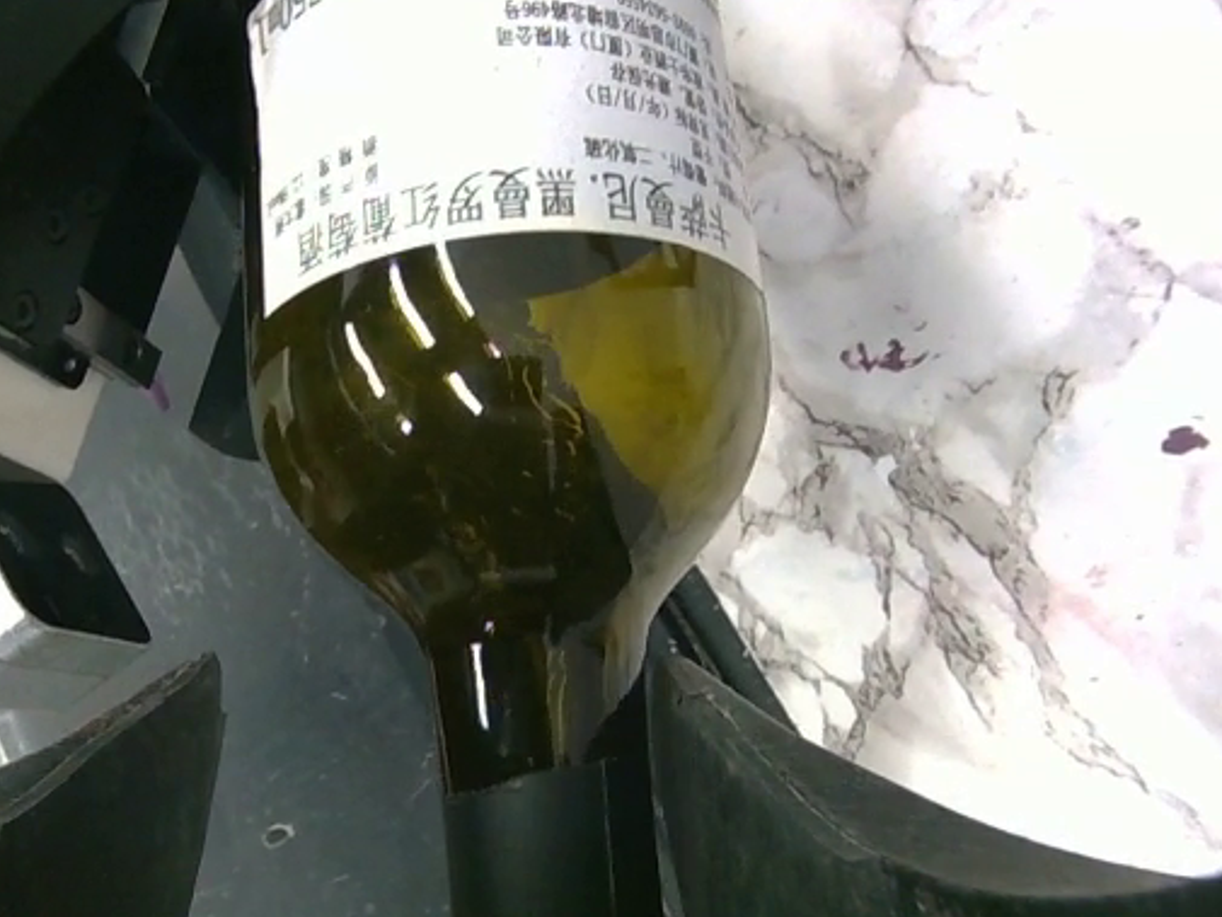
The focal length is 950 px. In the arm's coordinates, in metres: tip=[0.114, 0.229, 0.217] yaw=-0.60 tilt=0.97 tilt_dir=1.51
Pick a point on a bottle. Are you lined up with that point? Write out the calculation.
Bottle: pixel (509, 364)
Where the gripper would land if lowered vertically: (835, 559)
Offset right in the picture ≈ 0.031 m (measured parallel to the ground, though from here the point appears left of the landing spot)
Offset up in the picture ≈ 0.044 m
Picture right, in the arm's axes = (cos(yaw), sin(yaw)) = (cos(-0.60), sin(-0.60)) = (0.825, -0.565)
Picture up, in the arm's axes = (-sin(yaw), cos(yaw)) = (0.565, 0.825)
Move = offset right · picture right + offset up · picture up = 0.031 · (0.825, -0.565) + 0.044 · (0.565, 0.825) = (0.050, 0.019) m
New position = tip + move = (0.114, 0.229) + (0.050, 0.019) = (0.164, 0.248) m
Length of the move = √(0.050² + 0.019²) = 0.053 m
Lined up (within 0.02 m)? 0.053 ≥ 0.02, so no
